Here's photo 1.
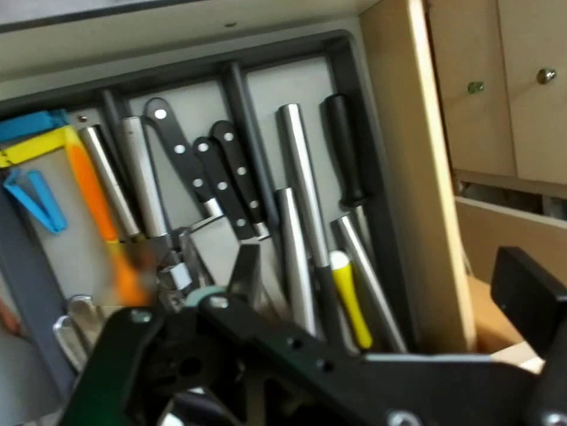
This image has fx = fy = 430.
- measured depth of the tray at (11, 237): 0.36 meters
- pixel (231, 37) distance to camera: 0.39 meters
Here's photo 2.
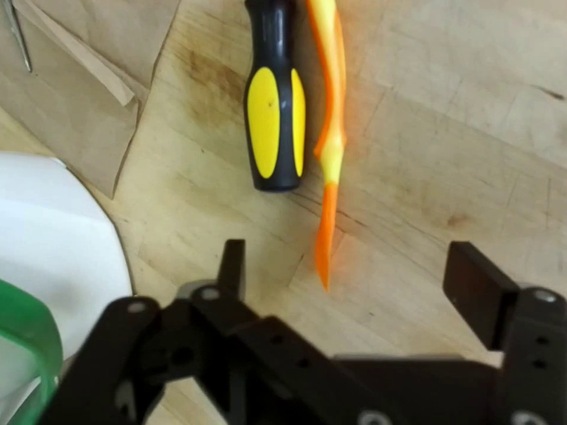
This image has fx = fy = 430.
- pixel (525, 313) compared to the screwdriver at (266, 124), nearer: pixel (525, 313)
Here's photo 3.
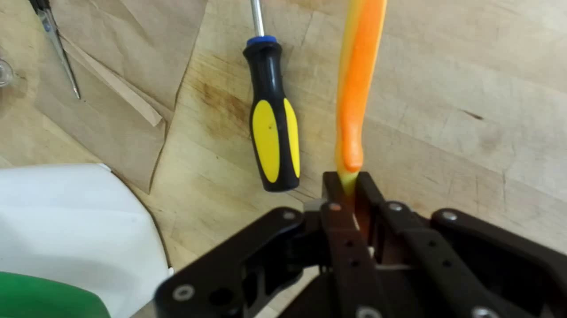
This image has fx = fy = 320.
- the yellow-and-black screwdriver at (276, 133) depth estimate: 0.20 meters
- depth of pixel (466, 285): 0.08 meters
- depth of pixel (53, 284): 0.17 meters
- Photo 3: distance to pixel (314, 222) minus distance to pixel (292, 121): -0.08 meters
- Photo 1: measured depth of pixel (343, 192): 0.45 meters
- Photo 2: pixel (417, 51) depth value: 0.19 meters
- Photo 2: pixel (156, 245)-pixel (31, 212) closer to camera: pixel (31, 212)
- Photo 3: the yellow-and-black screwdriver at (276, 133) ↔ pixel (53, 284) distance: 0.14 meters
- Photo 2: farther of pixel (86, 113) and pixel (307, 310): pixel (86, 113)
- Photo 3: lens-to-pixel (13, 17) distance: 0.32 meters
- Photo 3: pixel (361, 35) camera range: 0.14 meters
